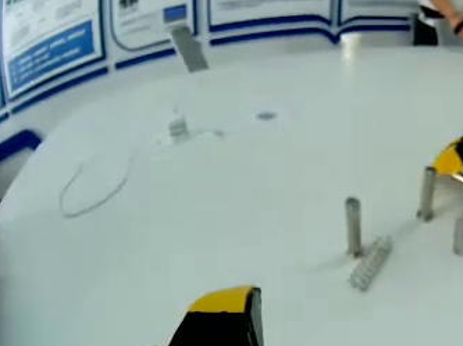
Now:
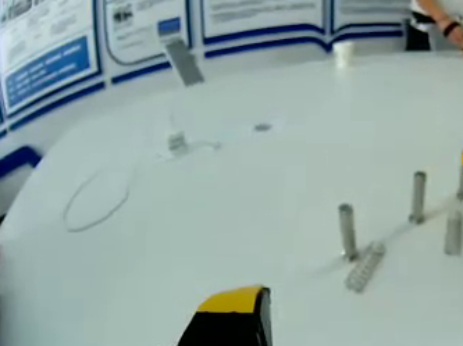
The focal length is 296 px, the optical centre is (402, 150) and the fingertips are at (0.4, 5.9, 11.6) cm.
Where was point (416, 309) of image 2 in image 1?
[422, 309]
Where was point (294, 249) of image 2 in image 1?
[295, 244]
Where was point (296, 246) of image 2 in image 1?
[298, 241]
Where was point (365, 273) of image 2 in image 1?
[370, 270]
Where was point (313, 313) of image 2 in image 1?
[314, 311]
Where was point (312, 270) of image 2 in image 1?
[314, 266]
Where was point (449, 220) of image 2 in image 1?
[458, 217]
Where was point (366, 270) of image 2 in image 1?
[371, 267]
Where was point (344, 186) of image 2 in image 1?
[349, 180]
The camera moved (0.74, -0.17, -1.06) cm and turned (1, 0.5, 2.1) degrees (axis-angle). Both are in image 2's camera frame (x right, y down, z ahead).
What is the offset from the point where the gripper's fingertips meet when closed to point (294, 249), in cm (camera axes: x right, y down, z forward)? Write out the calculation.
In image 1: (295, 244)
Lens distortion: too large to triangulate
Depth by eye ~ 26.0 cm
Right of the camera ~ -10.4 cm
Down from the camera ~ 9.6 cm
Offset = (right, down, depth) - fingertips = (-10.4, 9.6, 26.0) - (0.4, 5.9, 11.6) = (-10.8, 3.7, 14.4) cm
Between the fingers? no
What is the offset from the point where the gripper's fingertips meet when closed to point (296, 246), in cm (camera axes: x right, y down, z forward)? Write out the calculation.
In image 1: (298, 241)
Lens distortion: too large to triangulate
Depth by eye ~ 26.3 cm
Right of the camera ~ -10.2 cm
Down from the camera ~ 9.3 cm
Offset = (right, down, depth) - fingertips = (-10.2, 9.3, 26.3) - (0.4, 5.9, 11.6) = (-10.6, 3.4, 14.7) cm
Between the fingers? no
